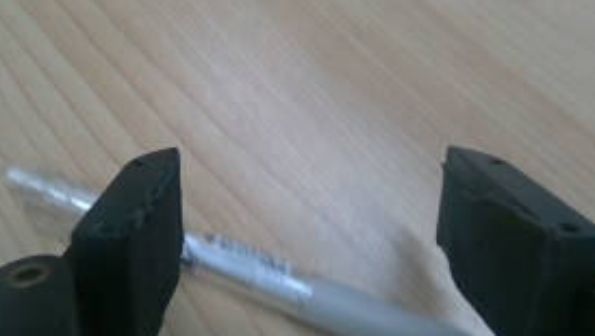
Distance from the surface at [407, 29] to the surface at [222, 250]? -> 9.5 cm.
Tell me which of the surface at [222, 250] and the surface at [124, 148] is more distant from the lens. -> The surface at [124, 148].
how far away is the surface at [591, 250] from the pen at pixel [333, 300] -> 5.9 cm.
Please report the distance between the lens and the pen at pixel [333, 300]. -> 11.4 cm.
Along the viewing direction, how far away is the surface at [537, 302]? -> 7.3 cm.
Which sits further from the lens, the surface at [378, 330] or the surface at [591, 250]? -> The surface at [378, 330].
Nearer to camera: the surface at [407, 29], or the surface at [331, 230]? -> The surface at [331, 230].
